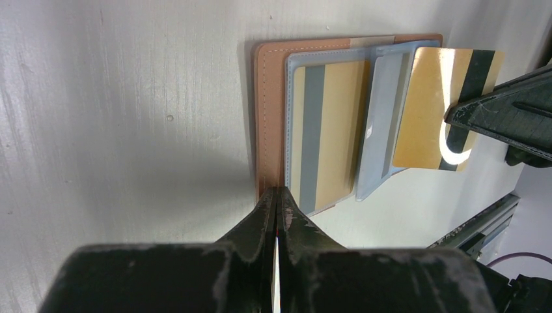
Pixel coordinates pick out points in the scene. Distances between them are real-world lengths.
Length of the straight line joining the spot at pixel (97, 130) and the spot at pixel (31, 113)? 1.7 centimetres
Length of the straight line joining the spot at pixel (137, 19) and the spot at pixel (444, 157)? 20.4 centimetres
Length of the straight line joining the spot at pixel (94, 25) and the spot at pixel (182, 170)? 5.9 centimetres
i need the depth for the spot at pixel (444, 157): 20.2 centimetres
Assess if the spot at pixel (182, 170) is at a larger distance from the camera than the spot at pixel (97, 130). yes
